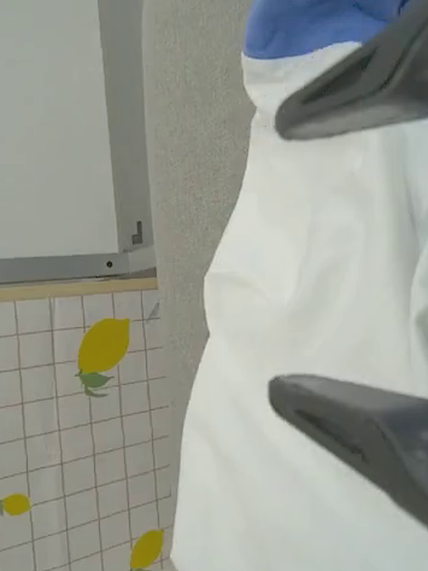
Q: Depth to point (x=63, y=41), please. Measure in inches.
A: approximately 43 inches
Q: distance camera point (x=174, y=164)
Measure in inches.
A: approximately 17 inches
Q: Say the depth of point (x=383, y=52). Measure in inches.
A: approximately 3 inches
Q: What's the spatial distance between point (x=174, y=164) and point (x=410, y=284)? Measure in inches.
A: approximately 10 inches
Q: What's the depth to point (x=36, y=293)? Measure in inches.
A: approximately 34 inches
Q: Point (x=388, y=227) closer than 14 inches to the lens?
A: yes
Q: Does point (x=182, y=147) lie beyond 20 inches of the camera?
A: no
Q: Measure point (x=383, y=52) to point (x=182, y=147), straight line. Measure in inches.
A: approximately 14 inches
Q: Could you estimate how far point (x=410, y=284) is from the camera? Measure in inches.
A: approximately 8 inches
